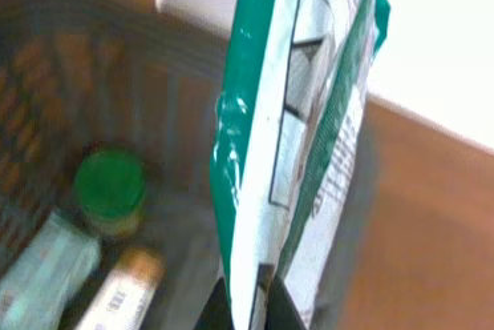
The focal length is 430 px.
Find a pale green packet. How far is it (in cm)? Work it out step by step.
Location: (15, 320)
Edges: (9, 269), (64, 307)
Apparent span = sqrt((64 - 9)**2 + (307 - 269)**2) = 67 px
Actual span ~ 6.5 cm
Depth = focal length * actual span / apparent span = 430 * 6.5 / 67 = 41.7 cm
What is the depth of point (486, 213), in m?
0.618
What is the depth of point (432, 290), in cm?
54.9
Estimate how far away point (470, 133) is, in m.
0.677
